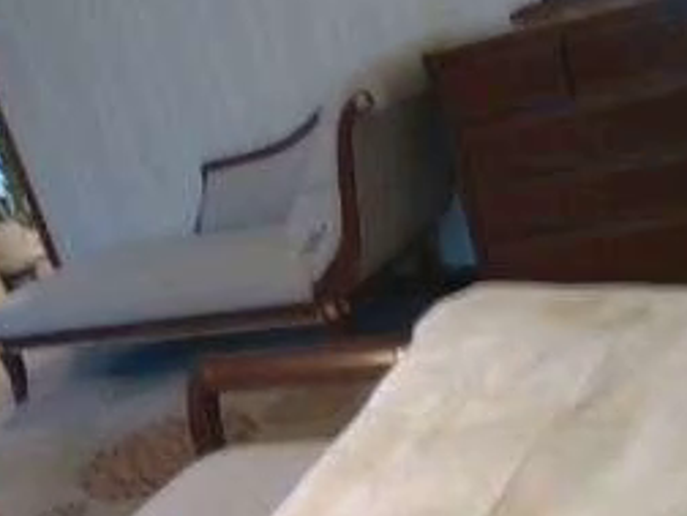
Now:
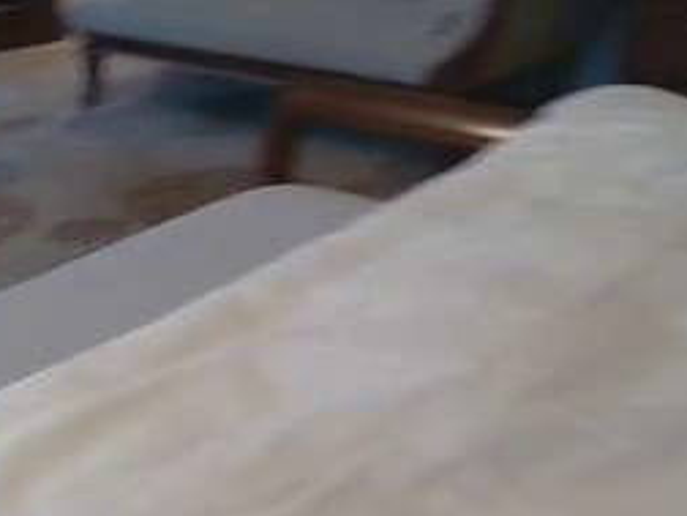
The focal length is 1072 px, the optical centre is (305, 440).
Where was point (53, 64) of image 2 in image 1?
out of view
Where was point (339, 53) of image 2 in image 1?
[228, 293]
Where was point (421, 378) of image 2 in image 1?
out of view
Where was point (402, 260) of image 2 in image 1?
out of view
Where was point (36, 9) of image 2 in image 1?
out of view
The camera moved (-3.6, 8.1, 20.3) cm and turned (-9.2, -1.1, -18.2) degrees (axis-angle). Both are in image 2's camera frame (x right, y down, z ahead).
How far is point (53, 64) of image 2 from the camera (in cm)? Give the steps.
In image 1: out of view, so can't triangulate
Estimated depth ≈ 454.1 cm
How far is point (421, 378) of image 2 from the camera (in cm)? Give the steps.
In image 1: out of view, so can't triangulate
Estimated depth ≈ 73.6 cm
